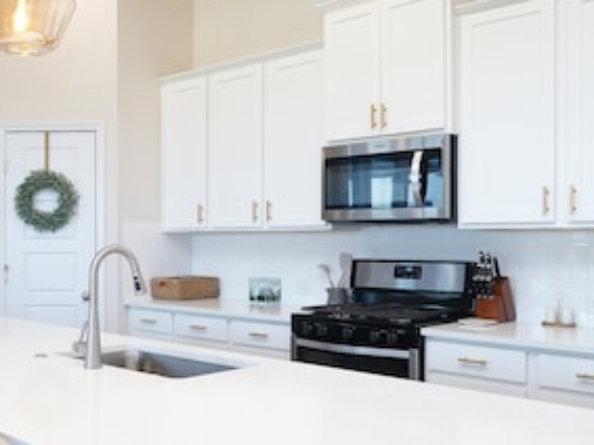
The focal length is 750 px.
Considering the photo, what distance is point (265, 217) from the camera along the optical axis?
15.1 ft

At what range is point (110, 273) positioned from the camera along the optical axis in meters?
4.99

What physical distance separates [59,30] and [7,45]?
20cm

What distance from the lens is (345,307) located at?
406cm

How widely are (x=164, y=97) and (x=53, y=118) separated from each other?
784 mm

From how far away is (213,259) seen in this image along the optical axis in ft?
17.5

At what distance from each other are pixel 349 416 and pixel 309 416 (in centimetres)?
9

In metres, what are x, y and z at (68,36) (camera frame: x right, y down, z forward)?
(-1.58, -1.28, 5.01)

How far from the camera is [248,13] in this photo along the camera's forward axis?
17.0 feet

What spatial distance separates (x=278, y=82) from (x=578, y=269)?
6.48 feet

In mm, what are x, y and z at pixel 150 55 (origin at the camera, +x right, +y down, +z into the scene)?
(-1041, -1174, 5196)

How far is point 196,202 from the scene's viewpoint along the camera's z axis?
4.98m

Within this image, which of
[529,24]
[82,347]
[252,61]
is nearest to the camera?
[82,347]

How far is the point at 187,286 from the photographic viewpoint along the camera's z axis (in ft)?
16.3

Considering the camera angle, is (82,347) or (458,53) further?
(458,53)

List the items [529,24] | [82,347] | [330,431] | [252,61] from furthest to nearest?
[252,61] → [529,24] → [82,347] → [330,431]

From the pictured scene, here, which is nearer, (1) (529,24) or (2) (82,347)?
(2) (82,347)

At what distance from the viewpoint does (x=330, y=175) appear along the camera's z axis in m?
4.17

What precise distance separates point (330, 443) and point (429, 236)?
9.27ft

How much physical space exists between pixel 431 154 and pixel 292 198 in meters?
0.98

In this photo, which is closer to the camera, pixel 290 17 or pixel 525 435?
pixel 525 435

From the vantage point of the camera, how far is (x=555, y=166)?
3432 millimetres

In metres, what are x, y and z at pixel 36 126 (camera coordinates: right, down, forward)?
(-1.78, -0.65, 4.95)
